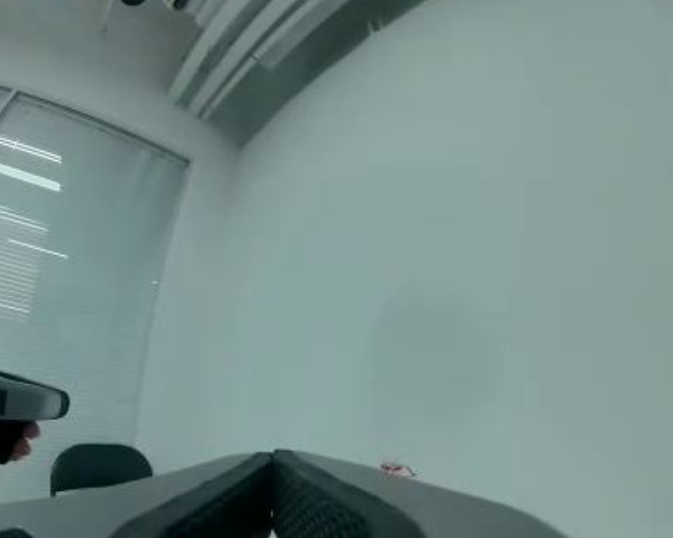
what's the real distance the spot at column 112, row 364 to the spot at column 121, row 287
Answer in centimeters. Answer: ~38.5 centimeters
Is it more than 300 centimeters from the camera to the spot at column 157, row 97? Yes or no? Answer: no
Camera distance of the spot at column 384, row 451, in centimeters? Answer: ~50.5 centimeters
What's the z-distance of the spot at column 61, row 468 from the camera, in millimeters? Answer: ~538 millimeters
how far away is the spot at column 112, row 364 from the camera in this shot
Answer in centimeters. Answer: ~92.7 centimeters
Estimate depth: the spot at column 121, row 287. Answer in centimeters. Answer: ~106.2 centimeters
